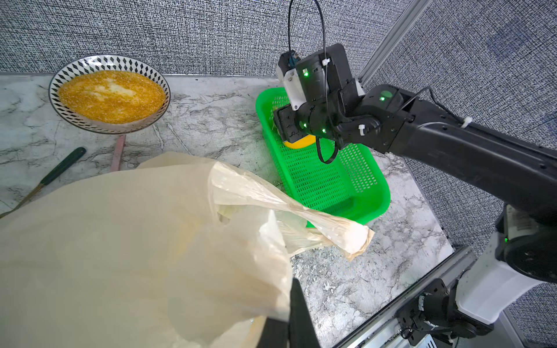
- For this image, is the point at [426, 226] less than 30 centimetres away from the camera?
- No
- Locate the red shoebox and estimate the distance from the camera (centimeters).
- Not in the image
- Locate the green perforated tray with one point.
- [331, 187]
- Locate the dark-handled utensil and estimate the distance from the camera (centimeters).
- [60, 166], 35.3 centimetres
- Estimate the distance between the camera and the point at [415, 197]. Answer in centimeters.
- 67.0 centimetres
